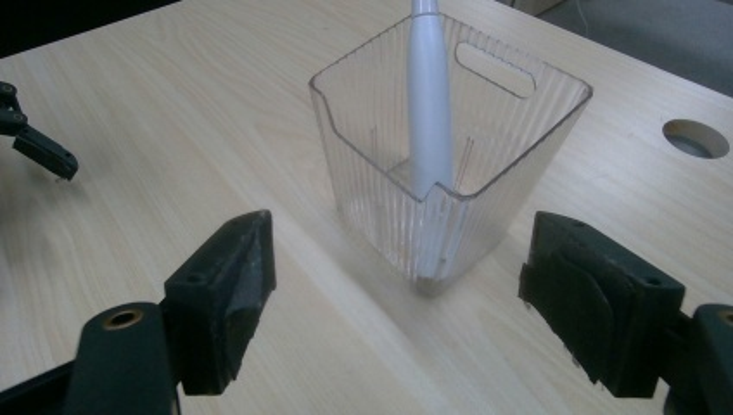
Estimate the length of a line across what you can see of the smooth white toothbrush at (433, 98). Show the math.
True size ≈ 2.2 cm
Edges: (408, 99), (448, 98)
Size in pixels = √((448 - 408)² + (99 - 98)²) = 40 px
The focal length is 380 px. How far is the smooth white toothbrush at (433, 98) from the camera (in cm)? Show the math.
Distance = focal length × true size / size in pixels = 380 × 2.2 / 40 = 20.9 cm
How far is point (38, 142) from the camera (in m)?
0.26
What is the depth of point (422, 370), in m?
0.21
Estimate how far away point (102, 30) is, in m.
0.44
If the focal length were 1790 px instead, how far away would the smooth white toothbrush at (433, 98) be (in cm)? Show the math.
Distance = focal length × true size / size in pixels = 1790 × 2.2 / 40 = 98.5 cm
